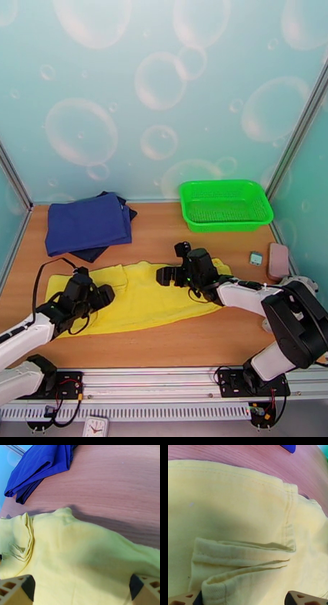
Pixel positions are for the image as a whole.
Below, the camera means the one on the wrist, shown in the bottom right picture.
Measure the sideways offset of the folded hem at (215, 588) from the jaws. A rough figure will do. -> Something like 1 in left.
